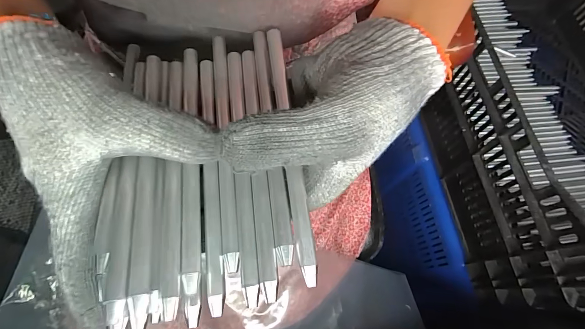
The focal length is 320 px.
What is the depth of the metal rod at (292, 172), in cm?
17.3
